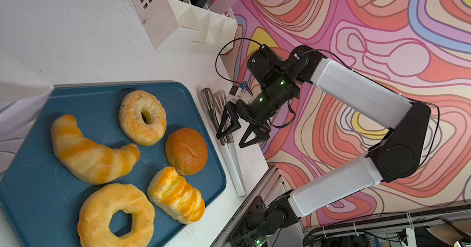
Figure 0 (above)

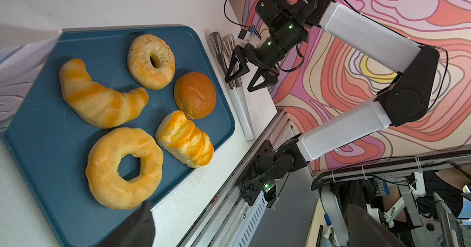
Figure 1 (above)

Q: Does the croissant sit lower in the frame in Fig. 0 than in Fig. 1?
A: Yes
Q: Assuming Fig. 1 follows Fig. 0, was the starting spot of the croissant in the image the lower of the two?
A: Yes
